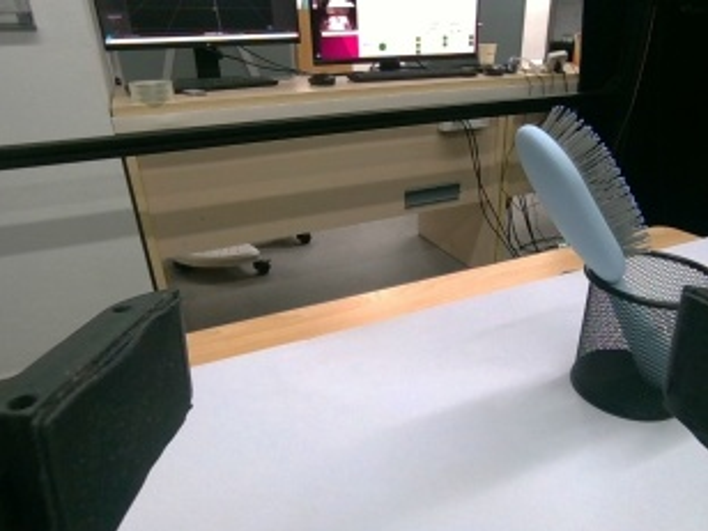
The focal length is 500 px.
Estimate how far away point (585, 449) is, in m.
0.333
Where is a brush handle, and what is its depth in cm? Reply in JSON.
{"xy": [557, 180], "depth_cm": 28.6}
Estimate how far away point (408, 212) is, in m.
1.690
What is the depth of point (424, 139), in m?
1.580
